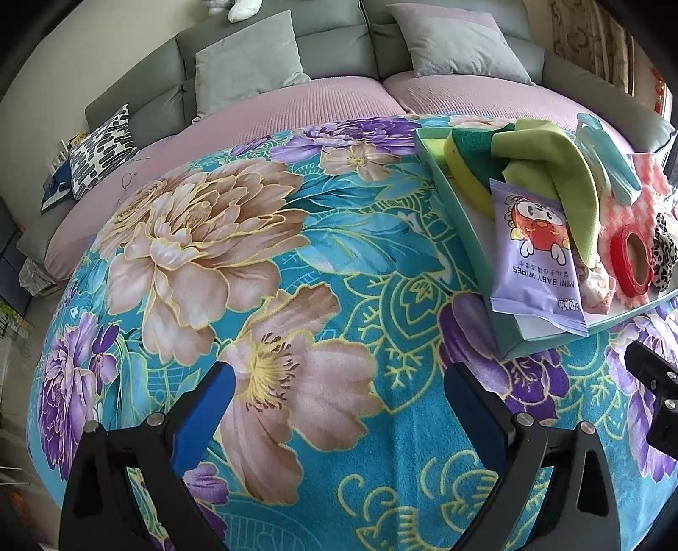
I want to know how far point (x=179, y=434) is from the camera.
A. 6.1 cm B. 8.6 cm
A.
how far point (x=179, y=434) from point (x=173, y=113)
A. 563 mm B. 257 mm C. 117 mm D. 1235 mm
D.
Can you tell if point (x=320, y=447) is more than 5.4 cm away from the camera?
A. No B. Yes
B.
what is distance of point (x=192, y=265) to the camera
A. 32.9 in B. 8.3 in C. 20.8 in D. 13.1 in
B.
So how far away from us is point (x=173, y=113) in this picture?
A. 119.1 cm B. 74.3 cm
B.
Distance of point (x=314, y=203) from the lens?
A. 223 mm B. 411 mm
A.
